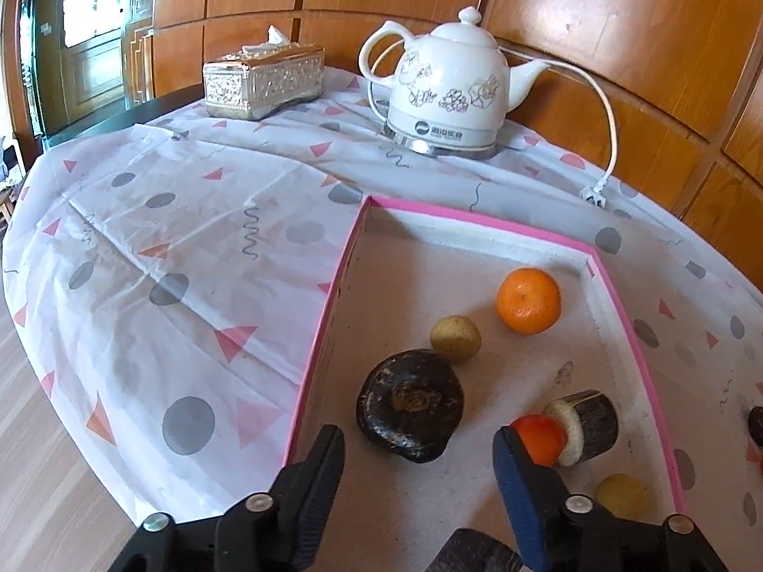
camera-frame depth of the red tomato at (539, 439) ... 150 millimeters.
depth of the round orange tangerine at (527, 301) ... 202 millimeters.
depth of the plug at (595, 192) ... 366 millimeters.
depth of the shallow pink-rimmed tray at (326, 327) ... 171 millimeters.
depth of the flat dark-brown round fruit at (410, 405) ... 150 millimeters.
